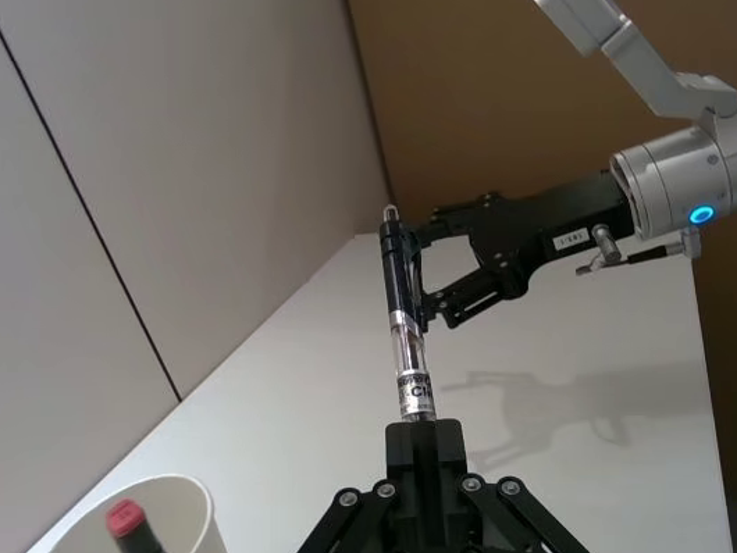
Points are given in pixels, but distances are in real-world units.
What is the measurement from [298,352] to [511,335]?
24.0cm

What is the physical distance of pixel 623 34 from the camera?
0.262m

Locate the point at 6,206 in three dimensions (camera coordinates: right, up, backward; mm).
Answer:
(-289, 56, -451)

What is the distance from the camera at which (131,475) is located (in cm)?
50.9

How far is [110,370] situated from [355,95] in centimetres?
59.2

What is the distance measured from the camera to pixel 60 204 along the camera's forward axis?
48.8 centimetres

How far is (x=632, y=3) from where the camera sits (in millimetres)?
687

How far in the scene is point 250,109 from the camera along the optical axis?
693 mm

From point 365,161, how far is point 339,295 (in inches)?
11.86

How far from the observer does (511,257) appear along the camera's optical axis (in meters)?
0.320

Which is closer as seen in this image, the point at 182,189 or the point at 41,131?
the point at 41,131

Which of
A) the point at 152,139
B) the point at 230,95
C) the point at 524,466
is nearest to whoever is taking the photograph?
the point at 524,466

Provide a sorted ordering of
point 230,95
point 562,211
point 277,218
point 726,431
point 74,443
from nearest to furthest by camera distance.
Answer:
point 562,211
point 74,443
point 230,95
point 277,218
point 726,431

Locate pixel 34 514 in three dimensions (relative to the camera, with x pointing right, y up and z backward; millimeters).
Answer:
(-273, -195, -470)

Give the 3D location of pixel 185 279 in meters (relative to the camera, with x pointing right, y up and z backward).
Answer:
(-0.199, -0.003, -0.612)

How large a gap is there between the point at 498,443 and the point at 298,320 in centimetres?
33.9

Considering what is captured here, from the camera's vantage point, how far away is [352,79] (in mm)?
905

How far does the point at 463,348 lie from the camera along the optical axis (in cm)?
57.4

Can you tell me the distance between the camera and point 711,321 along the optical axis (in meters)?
0.857

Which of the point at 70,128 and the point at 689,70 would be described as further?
the point at 689,70

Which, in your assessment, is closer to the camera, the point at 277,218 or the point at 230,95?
the point at 230,95

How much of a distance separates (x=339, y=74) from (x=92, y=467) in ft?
2.114

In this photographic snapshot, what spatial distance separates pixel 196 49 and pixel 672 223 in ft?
1.735
